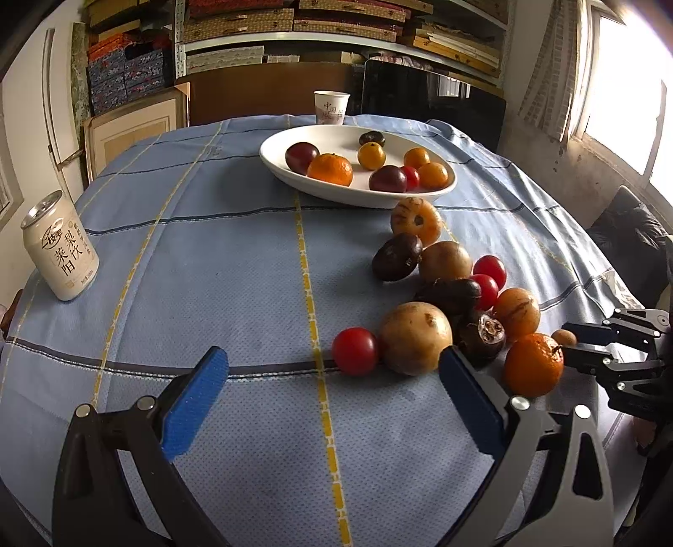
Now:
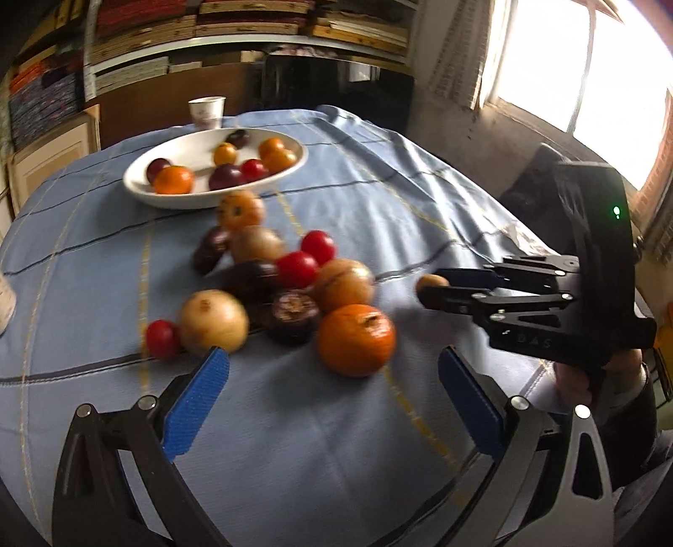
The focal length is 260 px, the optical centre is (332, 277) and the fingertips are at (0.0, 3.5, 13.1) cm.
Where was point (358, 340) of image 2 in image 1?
[551, 366]
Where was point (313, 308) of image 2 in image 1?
[501, 332]
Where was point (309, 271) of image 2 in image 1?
[494, 296]
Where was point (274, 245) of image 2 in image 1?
[470, 264]
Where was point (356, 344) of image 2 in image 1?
[547, 369]
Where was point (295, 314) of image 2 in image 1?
[491, 336]
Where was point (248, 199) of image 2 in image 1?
[430, 210]
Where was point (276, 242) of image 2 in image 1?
[471, 263]
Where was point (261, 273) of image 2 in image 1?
[473, 293]
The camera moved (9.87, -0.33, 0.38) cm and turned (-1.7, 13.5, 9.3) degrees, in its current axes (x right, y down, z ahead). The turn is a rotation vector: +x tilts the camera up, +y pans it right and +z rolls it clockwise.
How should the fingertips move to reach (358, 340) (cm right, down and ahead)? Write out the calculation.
Same point in image 1: (551, 366)
Lens distortion: too large to triangulate
Depth ≈ 13.9 cm
Right of the camera = (x − centre x) × depth / focal length = (358 − 332) × 13.9 / 260 = 1.4 cm
Down from the camera = (y − centre y) × depth / focal length = (340 − 277) × 13.9 / 260 = 3.4 cm
Offset = (right, down, depth) − fingertips = (1.4, 3.4, 13.9) − (0.0, 3.5, 13.1) = (1.4, -0.1, 0.8) cm
Between the fingers? maybe
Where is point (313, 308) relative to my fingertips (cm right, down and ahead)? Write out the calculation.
Same point in image 1: (501, 332)
Lens distortion: too large to triangulate
Depth ≈ 17.1 cm
Right of the camera = (x − centre x) × depth / focal length = (313 − 332) × 17.1 / 260 = -1.2 cm
Down from the camera = (y − centre y) × depth / focal length = (308 − 277) × 17.1 / 260 = 2.0 cm
Offset = (right, down, depth) − fingertips = (-1.2, 2.0, 17.1) − (0.0, 3.5, 13.1) = (-1.2, -1.5, 4.0) cm
Between the fingers? no
